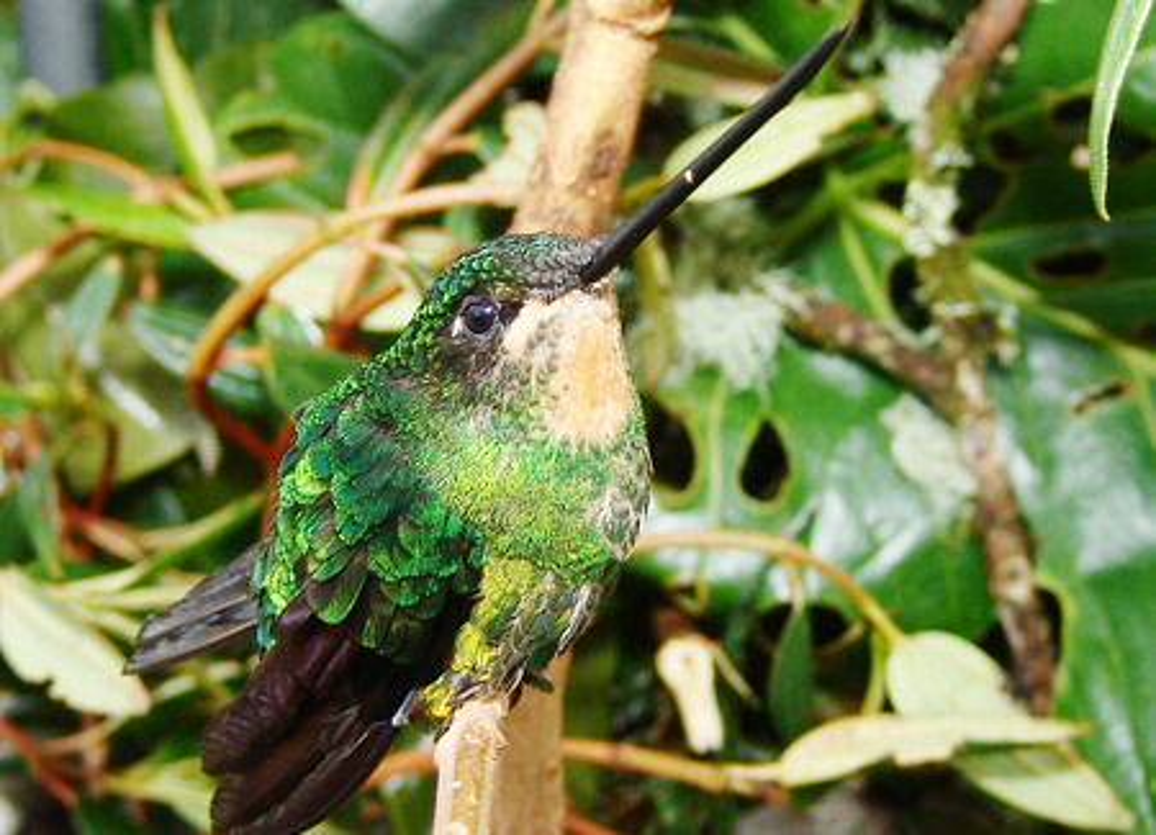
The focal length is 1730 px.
Query: Please tell me the depth of the green leaf at (905, 743) as seen from the camera. Report lengths in cm. Tell me briefly.
Result: Roughly 18.4 cm from the viewpoint.
